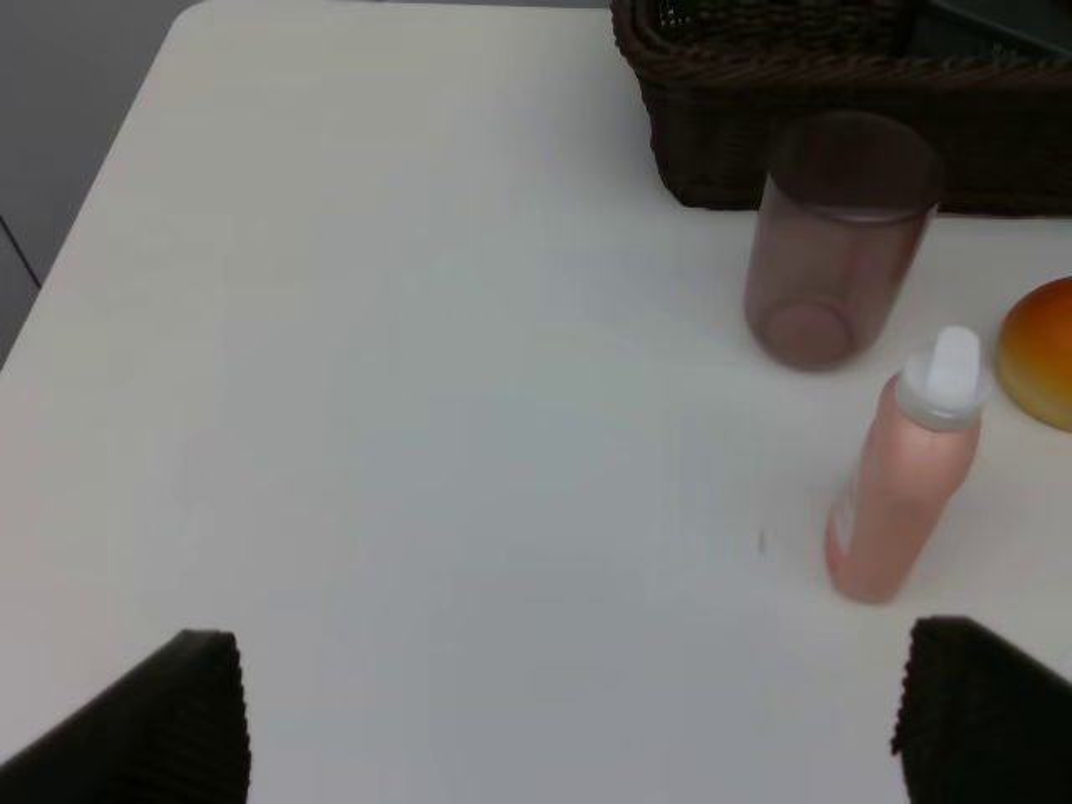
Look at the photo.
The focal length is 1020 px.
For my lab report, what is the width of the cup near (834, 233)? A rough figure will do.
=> about 0.06 meters
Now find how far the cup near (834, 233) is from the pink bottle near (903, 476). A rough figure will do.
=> about 0.11 meters
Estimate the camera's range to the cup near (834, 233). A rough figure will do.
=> about 0.39 meters
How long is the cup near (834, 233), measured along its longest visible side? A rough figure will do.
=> about 0.11 meters
